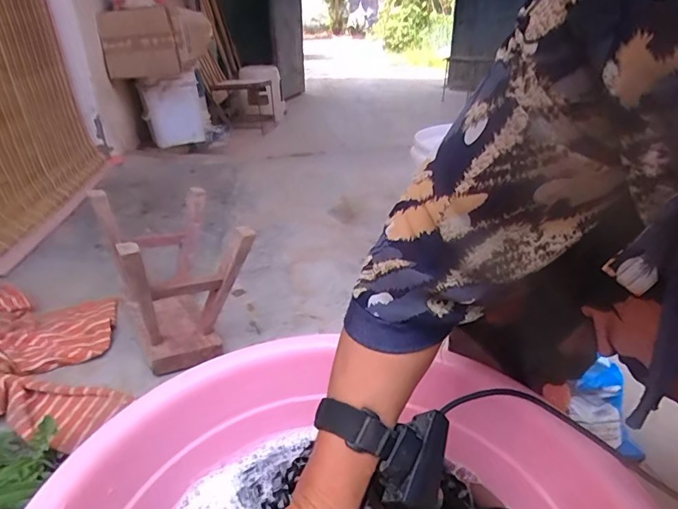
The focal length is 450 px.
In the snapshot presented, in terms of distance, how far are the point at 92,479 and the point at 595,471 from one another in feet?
1.450

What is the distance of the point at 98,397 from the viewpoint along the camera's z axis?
0.679 meters

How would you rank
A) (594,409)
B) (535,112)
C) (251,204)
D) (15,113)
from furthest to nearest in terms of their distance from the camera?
(251,204) → (15,113) → (594,409) → (535,112)

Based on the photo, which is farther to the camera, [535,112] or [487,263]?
[487,263]

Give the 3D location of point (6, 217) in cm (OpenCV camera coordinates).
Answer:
(-75.7, -8.4, 101.5)

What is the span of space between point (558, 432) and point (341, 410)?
0.263 metres

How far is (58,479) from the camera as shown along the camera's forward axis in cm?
36.9

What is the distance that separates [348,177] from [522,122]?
158.8cm

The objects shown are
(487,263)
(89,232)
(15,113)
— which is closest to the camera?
(487,263)

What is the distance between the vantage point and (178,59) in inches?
68.99

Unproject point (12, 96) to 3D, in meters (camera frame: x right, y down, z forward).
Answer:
(-0.746, -0.360, 1.017)

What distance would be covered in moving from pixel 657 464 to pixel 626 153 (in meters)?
0.536

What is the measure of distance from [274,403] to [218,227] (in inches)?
33.57

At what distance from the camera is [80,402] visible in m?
0.666

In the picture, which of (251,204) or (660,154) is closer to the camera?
(660,154)

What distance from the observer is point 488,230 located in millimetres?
297

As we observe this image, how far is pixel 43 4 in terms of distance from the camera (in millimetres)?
1276

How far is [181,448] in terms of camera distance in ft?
1.529

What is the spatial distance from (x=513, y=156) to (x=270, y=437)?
42.9cm

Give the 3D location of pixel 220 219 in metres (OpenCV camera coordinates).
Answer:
(-0.360, -0.108, 1.354)

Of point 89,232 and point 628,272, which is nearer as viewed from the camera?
point 628,272

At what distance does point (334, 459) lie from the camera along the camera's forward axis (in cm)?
30.6

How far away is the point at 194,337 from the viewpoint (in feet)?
2.555
